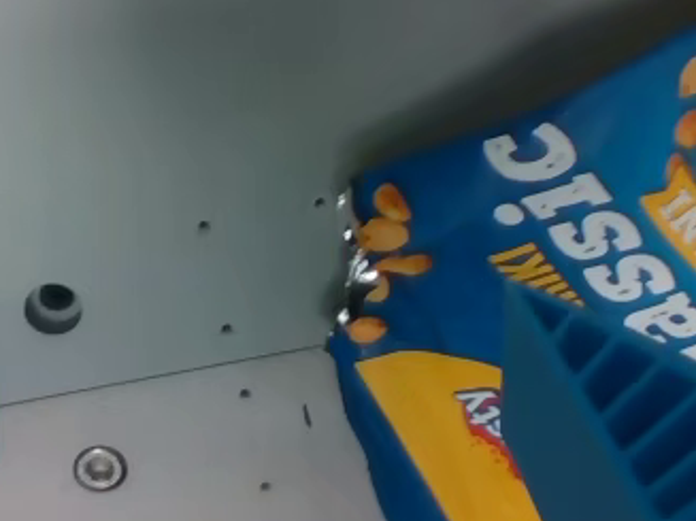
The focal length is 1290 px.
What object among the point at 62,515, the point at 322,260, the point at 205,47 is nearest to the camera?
the point at 205,47

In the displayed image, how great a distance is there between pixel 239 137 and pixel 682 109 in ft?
0.406

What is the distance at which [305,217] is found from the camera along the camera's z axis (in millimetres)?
395

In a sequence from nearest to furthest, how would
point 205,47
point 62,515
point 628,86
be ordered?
point 628,86 < point 205,47 < point 62,515

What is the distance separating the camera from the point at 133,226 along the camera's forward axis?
0.391 m

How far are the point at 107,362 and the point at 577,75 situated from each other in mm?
169

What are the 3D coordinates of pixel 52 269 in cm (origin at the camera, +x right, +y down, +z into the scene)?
(-9.1, 0.3, 39.4)

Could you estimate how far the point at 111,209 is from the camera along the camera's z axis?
1.272ft

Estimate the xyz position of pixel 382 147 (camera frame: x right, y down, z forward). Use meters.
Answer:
(0.010, -0.034, 0.388)

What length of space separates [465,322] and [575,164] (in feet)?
0.187

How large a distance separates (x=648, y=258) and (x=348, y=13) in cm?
10.8

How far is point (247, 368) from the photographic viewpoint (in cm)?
41.5

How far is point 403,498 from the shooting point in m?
0.400

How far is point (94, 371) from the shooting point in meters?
0.409

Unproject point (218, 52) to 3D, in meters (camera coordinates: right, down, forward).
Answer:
(-0.037, -0.060, 0.371)

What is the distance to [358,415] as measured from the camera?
393mm

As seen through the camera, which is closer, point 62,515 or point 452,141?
point 452,141

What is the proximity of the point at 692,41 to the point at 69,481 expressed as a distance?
23.7 cm

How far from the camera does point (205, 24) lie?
36.7cm

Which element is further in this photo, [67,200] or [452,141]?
[67,200]

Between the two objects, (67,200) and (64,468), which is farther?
(64,468)

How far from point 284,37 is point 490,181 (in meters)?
0.074

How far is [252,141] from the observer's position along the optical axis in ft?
1.258
